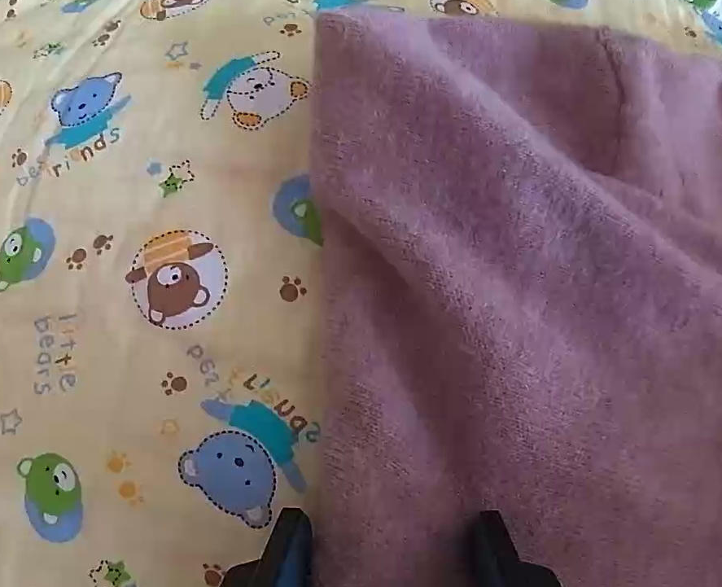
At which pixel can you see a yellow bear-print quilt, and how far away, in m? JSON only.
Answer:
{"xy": [34, 302], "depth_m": 0.140}

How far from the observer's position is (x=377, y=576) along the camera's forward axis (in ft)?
0.338

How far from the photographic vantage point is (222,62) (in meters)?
0.165

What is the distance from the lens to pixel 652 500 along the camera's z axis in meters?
0.106

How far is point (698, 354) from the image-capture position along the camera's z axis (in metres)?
0.120

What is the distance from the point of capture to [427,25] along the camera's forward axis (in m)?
0.152

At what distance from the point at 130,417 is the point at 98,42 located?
5.97 inches

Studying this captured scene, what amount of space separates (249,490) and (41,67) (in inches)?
7.42

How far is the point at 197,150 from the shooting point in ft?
0.504

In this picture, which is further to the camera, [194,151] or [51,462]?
[194,151]

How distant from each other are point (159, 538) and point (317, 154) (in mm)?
112

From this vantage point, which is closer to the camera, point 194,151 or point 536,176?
point 536,176

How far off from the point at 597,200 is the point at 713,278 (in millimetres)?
46

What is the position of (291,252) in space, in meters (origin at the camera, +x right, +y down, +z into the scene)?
(-0.020, -0.012, 0.146)

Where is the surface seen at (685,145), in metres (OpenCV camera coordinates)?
(0.119, -0.062, 0.156)

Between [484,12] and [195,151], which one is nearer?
[195,151]

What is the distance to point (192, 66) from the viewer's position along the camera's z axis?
16.4 cm

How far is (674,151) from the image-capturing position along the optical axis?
15.2 centimetres
